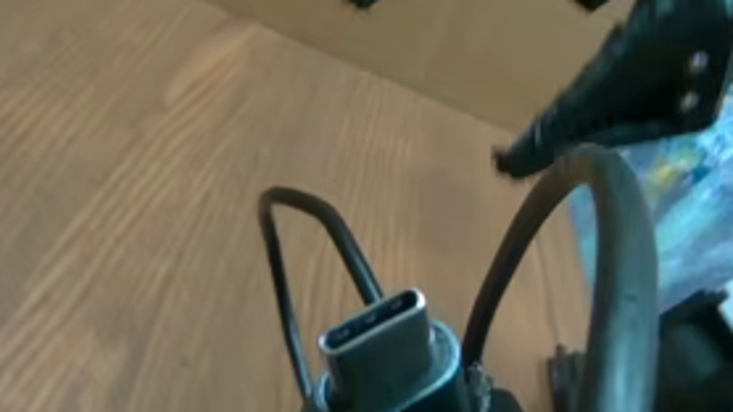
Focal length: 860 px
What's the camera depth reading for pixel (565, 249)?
Somewhere near 84.8 cm.
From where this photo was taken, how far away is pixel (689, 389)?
Roughly 45.7 cm from the viewpoint.
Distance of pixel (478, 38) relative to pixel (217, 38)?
That's roughly 28.9 cm.
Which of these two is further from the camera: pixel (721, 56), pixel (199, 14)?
Pixel (199, 14) is more distant.
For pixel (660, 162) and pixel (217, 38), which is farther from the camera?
Pixel (660, 162) is more distant.
